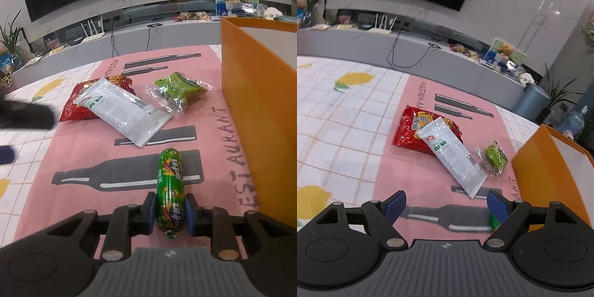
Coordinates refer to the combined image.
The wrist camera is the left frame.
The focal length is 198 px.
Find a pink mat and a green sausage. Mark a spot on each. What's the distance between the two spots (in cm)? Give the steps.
Pink mat: at (79, 156), depth ≈ 22.4 cm
Green sausage: at (169, 187), depth ≈ 13.4 cm
Offset across the image ≈ 11.3 cm
Depth offset = 22.4 - 13.4 = 9.0 cm
Straight-line distance = √(offset across the image² + depth offset²) = √(11.3² + 9.0²) = 14.4 cm
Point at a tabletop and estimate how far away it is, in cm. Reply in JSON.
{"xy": [3, 185], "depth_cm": 20.7}
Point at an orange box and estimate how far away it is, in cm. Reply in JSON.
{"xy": [280, 121], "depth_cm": 10.2}
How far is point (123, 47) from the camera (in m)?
1.30
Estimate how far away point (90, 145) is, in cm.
23.5
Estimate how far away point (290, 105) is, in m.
0.09
